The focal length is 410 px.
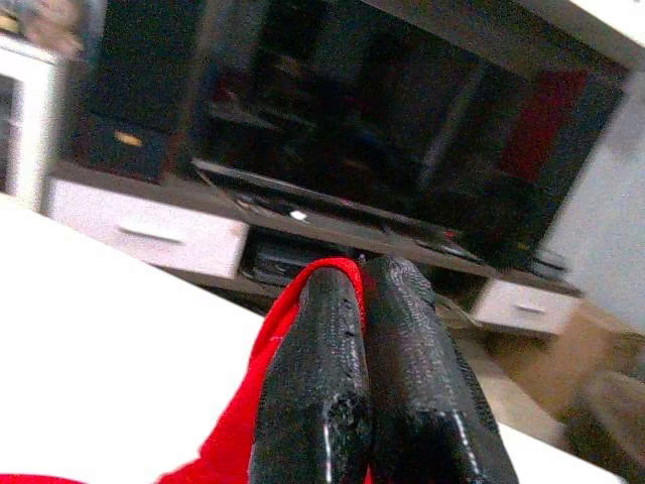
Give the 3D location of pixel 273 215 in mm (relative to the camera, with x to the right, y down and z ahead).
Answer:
(-140, -70, 1198)

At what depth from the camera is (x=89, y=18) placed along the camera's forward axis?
1.023 meters

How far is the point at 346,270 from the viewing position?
0.085 metres

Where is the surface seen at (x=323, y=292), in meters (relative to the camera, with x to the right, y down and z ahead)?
(0.000, 0.010, 0.075)

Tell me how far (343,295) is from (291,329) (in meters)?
0.011

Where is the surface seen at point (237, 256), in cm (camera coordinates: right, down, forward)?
(-24.2, 5.2, 117.0)

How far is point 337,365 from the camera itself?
2.35 inches

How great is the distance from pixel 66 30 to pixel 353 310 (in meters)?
1.281

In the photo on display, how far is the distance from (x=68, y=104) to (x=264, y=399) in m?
1.186

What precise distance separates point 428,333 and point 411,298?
1.0 centimetres

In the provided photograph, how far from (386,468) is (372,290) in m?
0.033

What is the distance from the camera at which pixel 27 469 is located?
0.900ft

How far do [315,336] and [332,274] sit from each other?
2.0 centimetres

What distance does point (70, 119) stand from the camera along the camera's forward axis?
3.343 feet

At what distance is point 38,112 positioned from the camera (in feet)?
3.078

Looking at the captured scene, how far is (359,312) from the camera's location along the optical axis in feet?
0.253

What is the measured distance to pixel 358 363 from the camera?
2.41 inches

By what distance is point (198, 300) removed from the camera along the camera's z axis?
0.547 m
